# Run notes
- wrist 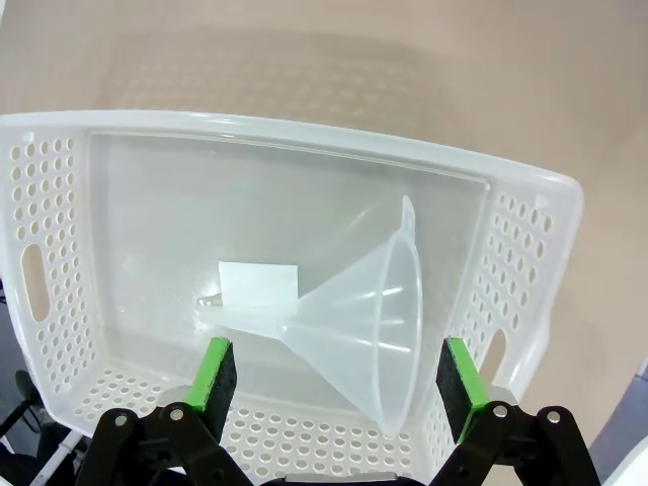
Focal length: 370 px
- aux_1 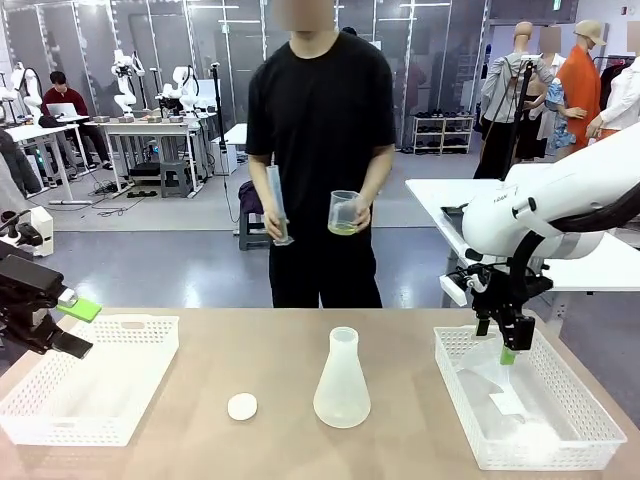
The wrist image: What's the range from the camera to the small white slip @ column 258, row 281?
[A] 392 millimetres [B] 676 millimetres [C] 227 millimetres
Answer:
[C] 227 millimetres
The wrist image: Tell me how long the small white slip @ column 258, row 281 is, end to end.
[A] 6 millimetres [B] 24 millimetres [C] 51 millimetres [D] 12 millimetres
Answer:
[C] 51 millimetres
